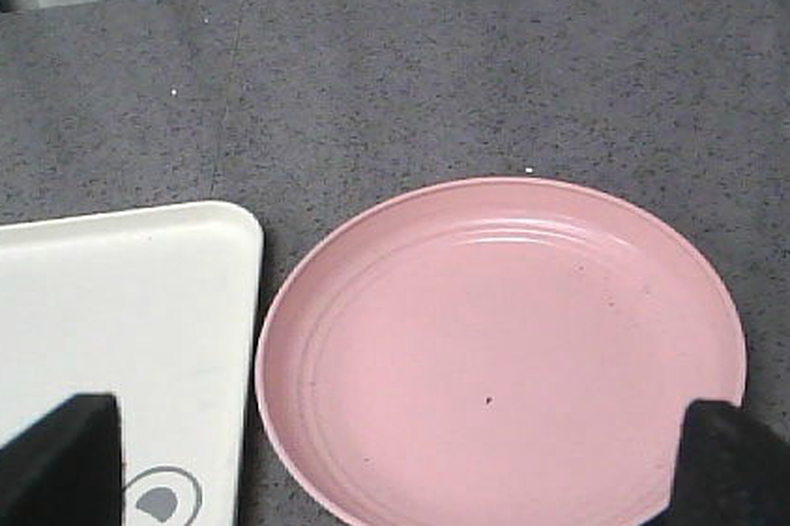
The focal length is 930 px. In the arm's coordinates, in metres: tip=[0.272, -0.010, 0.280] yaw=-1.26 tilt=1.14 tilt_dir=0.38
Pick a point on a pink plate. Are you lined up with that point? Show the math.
Pink plate: at (483, 360)
Going straight down, the gripper lands: below the image
Gap right in the image ≈ 0.007 m
Gap up in the image ≈ 0.179 m
Image right, in the arm's axes = (cos(yaw), sin(yaw)) = (cos(-1.26), sin(-1.26)) = (0.306, -0.952)
Image up, in the arm's axes = (-sin(yaw), cos(yaw)) = (0.952, 0.306)
Move = gap right × image right + gap up × image up = 0.007 × (0.306, -0.952) + 0.179 × (0.952, 0.306) = (0.173, 0.048) m
Goal = tip + move = (0.272, -0.010) + (0.173, 0.048) = (0.445, 0.038) m
Distance to move = √(0.173² + 0.048²) = 0.180 m
Lined up (within 0.02 m)? 0.180 ≥ 0.02, so no
